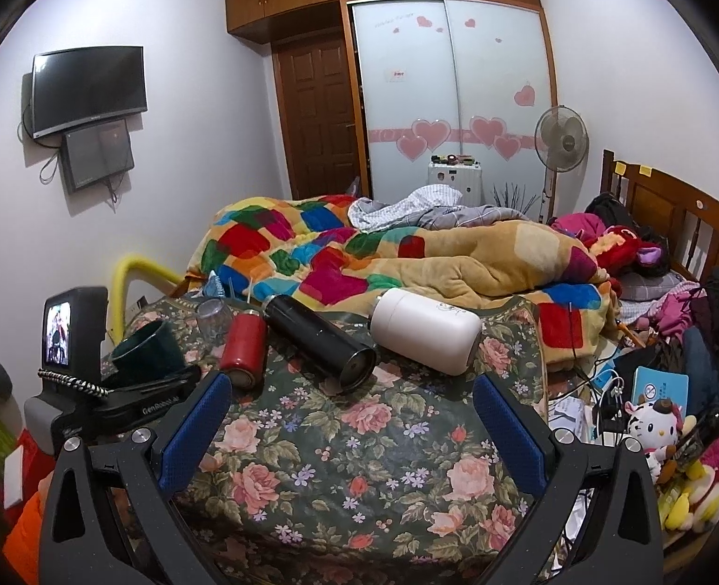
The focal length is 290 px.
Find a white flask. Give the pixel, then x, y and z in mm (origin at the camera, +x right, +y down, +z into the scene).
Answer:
(426, 331), at (79, 46, 332)

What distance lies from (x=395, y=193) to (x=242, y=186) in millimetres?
1274

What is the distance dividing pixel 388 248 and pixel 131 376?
76.3cm

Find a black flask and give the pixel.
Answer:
[319,343]

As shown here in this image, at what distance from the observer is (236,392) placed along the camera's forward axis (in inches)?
14.29

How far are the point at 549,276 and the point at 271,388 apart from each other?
2.163ft

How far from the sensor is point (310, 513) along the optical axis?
8.81 inches

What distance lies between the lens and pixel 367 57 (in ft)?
5.250

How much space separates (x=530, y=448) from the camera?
0.220ft

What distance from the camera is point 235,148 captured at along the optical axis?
199.9 cm

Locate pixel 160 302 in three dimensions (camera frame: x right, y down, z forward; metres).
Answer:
(-0.628, 0.033, 0.756)

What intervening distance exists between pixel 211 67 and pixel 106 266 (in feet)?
5.475

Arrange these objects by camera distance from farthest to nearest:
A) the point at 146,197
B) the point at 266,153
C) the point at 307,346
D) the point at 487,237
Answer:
the point at 266,153 → the point at 146,197 → the point at 487,237 → the point at 307,346

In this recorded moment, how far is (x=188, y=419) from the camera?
7.7cm

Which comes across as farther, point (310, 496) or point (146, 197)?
point (146, 197)

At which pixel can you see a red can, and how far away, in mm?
[242,354], 356 mm

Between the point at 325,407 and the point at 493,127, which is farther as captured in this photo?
the point at 493,127

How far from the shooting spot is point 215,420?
94 millimetres

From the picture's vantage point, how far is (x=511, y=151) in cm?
174.9

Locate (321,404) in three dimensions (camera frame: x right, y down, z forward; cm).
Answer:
(-4.7, 14.1, 34.1)
